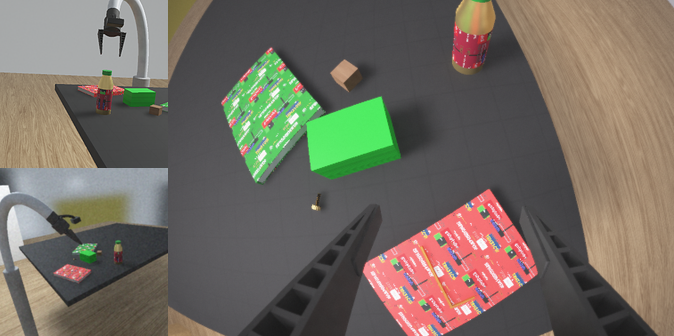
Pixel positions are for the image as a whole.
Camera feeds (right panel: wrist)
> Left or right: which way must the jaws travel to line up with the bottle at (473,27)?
Right
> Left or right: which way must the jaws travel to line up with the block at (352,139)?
Left
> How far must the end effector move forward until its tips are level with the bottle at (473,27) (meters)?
0.180 m
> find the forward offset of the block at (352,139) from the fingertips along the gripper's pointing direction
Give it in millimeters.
130 mm
